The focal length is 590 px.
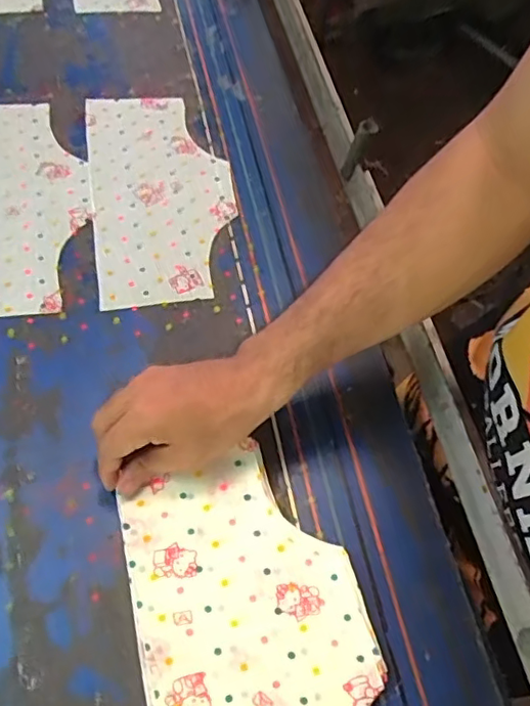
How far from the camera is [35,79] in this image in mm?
754

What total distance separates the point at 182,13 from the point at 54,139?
0.319m

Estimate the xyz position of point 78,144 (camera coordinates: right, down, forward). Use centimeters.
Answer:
(-21.6, -23.6, 69.3)

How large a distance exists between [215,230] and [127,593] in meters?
0.376

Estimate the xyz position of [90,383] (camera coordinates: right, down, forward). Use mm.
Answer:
(-156, 28, 517)

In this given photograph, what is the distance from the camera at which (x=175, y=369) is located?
0.444 m

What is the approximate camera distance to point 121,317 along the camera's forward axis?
55.5 centimetres

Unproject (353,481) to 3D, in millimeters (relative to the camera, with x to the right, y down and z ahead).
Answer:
(75, 111, 493)

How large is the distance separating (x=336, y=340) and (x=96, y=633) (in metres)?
0.272

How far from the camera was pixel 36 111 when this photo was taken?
709mm

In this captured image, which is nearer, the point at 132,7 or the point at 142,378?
the point at 142,378

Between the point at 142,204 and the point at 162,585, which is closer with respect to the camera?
the point at 162,585

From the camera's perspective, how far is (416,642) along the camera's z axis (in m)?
0.424

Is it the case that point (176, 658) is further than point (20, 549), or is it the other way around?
point (20, 549)

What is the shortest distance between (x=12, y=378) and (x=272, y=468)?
0.240 m

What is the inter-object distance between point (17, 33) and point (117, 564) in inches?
28.97

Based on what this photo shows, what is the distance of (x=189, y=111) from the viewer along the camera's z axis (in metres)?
0.741

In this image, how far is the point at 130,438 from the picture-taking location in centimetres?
40.9

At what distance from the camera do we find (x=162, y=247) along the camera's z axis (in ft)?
1.988

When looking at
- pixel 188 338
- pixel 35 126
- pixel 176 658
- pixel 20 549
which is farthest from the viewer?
pixel 35 126

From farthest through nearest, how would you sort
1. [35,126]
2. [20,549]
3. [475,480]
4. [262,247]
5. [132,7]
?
[132,7], [35,126], [262,247], [475,480], [20,549]

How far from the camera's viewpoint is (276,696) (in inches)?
14.74

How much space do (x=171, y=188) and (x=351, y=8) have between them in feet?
6.860
